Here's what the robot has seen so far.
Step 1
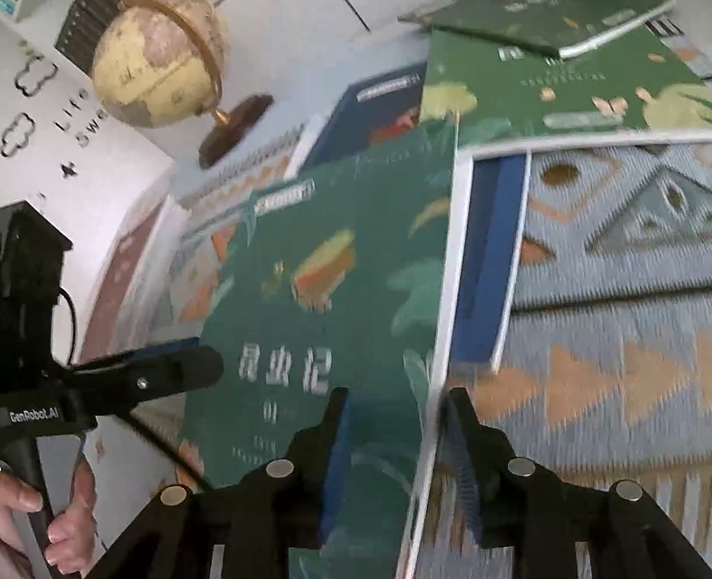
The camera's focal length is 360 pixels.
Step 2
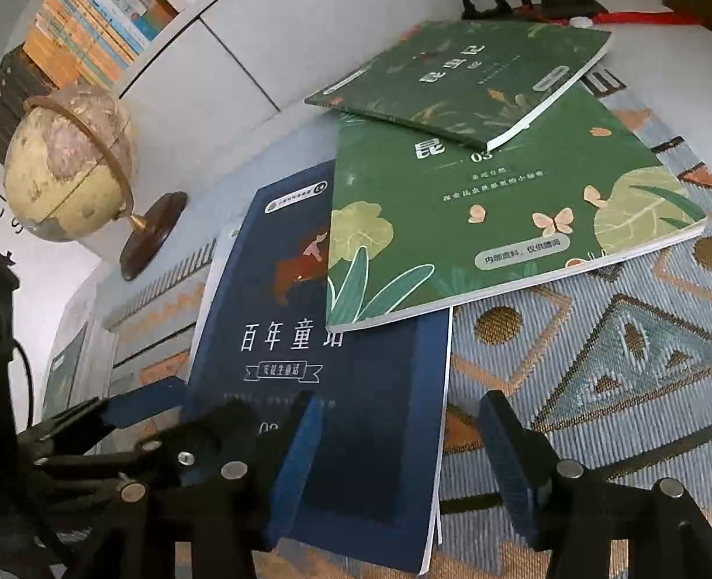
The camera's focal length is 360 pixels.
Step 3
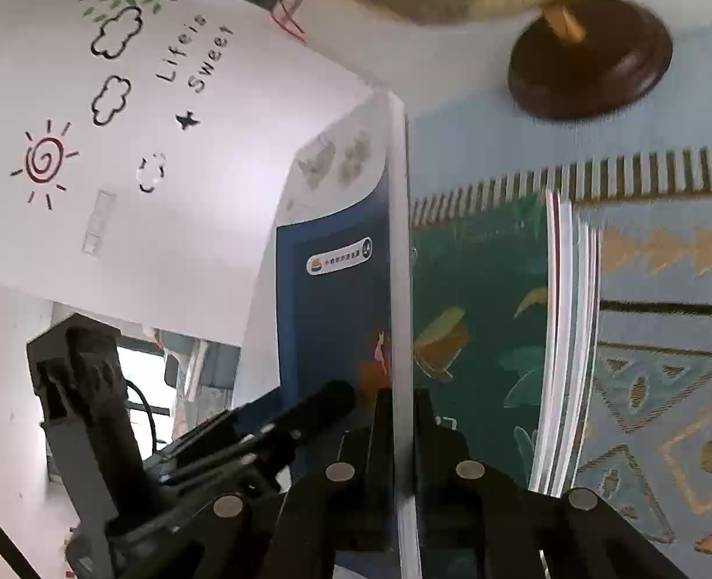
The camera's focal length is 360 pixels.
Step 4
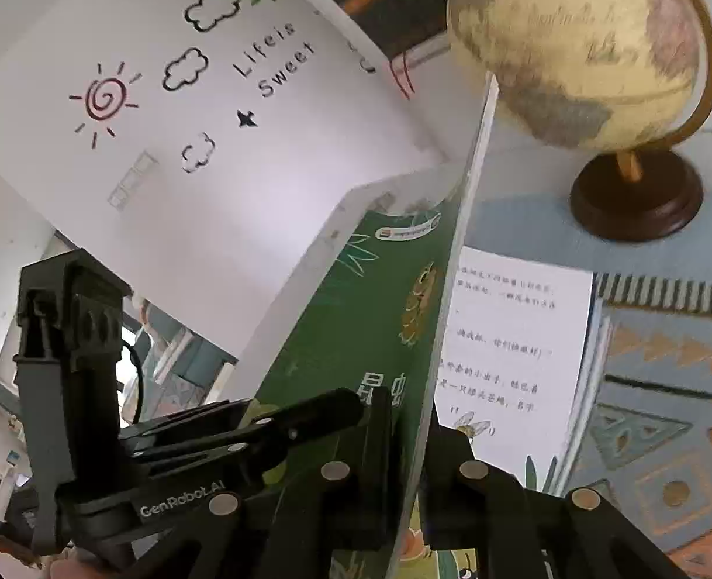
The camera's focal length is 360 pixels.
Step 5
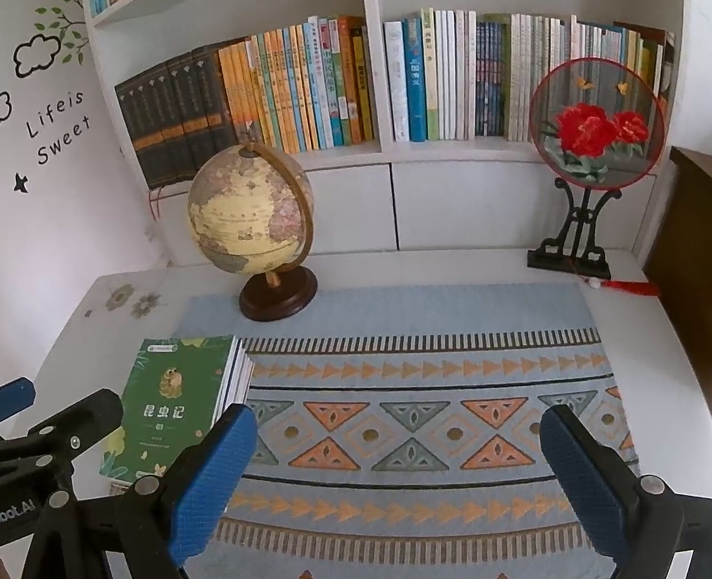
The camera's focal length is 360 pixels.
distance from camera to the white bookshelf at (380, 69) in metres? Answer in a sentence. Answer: Seen from the camera, the white bookshelf at (380, 69) lies at a depth of 0.449 meters.
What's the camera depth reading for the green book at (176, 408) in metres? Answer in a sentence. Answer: Seen from the camera, the green book at (176, 408) lies at a depth of 0.401 meters.
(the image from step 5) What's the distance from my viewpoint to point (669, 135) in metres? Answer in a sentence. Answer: The estimated depth of point (669, 135) from the camera is 0.402 meters.
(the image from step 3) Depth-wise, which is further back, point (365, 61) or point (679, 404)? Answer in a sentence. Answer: Of point (365, 61) and point (679, 404), the more remote from the camera is point (365, 61).
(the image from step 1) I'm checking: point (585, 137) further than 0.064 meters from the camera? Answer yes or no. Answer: Yes
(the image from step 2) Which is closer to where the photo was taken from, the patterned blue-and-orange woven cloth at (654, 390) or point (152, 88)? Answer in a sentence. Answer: For the patterned blue-and-orange woven cloth at (654, 390) versus point (152, 88), closer to the camera is the patterned blue-and-orange woven cloth at (654, 390).
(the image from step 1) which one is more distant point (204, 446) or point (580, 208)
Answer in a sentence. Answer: Of point (204, 446) and point (580, 208), the one with the larger depth is point (204, 446).
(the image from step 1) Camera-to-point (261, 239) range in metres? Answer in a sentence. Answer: The range from the camera to point (261, 239) is 0.219 meters.
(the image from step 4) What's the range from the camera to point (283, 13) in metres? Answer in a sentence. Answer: From the look of it, point (283, 13) is 1.421 meters from the camera.
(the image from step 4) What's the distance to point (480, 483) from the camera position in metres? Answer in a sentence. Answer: Point (480, 483) is at a depth of 0.071 meters.
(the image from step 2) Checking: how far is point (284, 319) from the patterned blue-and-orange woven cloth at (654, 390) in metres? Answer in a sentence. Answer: As the crow flies, point (284, 319) to the patterned blue-and-orange woven cloth at (654, 390) is 0.171 meters.
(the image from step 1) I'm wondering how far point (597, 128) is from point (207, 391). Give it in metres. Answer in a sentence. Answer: A straight line from point (207, 391) to point (597, 128) would be 0.248 meters long.
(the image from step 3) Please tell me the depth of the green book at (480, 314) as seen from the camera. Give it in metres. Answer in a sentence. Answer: The z-distance from the camera to the green book at (480, 314) is 0.169 meters.
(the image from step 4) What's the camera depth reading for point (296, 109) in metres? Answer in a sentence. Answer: From the look of it, point (296, 109) is 1.542 meters from the camera.
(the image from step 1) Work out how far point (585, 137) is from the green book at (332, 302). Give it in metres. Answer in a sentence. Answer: distance from point (585, 137) to the green book at (332, 302) is roughly 0.137 meters
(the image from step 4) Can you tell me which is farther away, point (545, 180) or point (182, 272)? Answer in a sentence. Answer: Between point (545, 180) and point (182, 272), the greater distance from the camera belongs to point (182, 272).
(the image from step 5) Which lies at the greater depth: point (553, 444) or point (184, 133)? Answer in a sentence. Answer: Looking at point (553, 444) and point (184, 133), the one further back is point (184, 133).
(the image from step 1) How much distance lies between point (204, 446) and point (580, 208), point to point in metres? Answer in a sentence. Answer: The straight-line distance between point (204, 446) and point (580, 208) is 0.226 meters.
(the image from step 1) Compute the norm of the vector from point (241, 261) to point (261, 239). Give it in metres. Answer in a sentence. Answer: A string stretched from point (241, 261) to point (261, 239) would measure 0.020 meters.
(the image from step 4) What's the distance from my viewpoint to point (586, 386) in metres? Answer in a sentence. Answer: The camera is separated from point (586, 386) by 0.195 meters.
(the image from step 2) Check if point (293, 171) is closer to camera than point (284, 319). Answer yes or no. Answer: No
